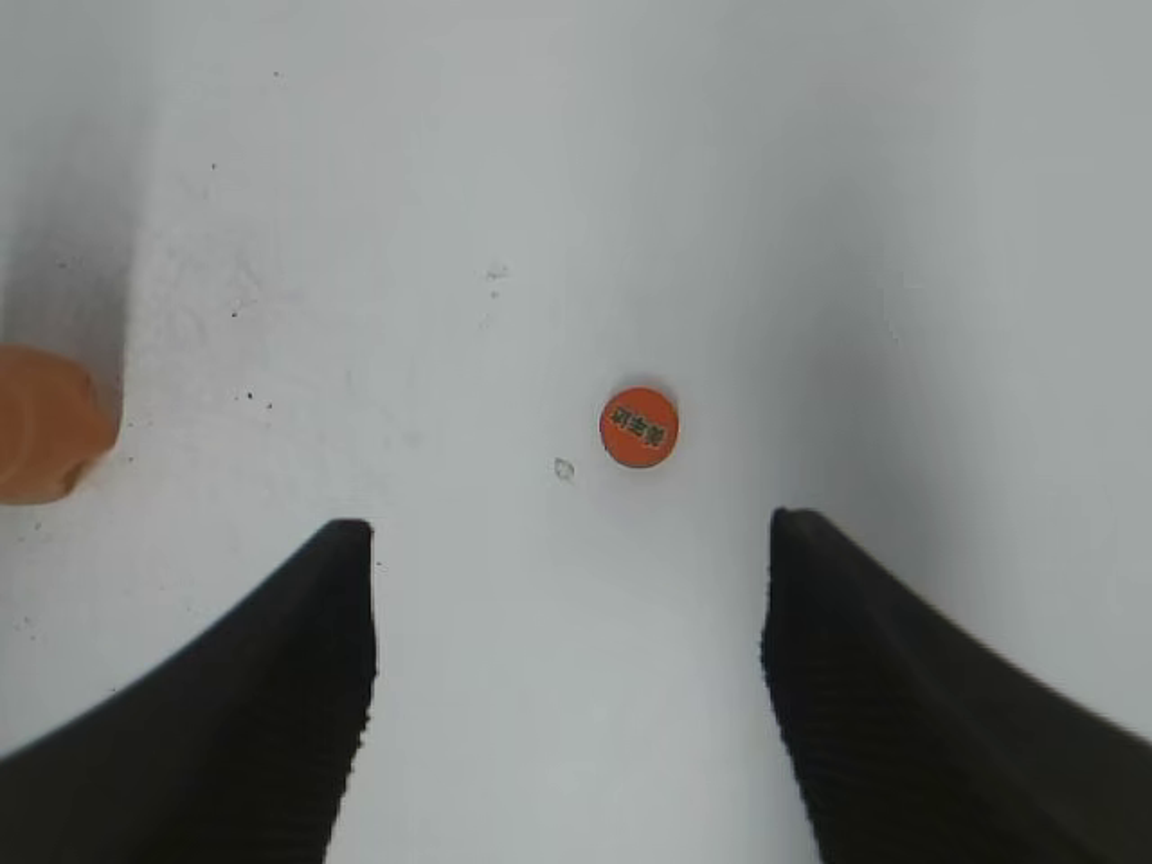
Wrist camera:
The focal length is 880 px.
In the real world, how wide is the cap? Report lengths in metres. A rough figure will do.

0.03

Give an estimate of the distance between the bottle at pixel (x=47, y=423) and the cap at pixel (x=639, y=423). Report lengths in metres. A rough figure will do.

0.21

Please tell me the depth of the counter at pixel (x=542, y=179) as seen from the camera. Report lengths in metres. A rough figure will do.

0.35

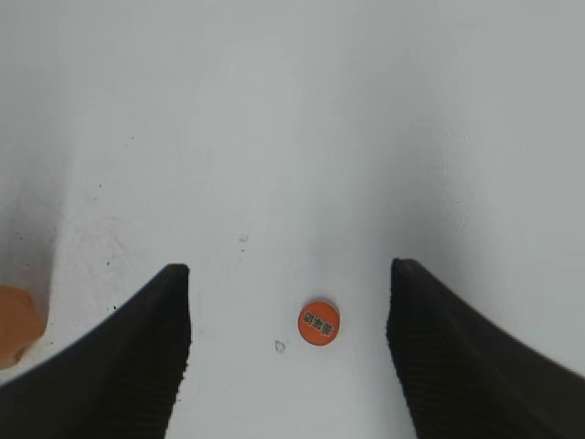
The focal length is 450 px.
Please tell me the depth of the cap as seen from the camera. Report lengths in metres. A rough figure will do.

0.30

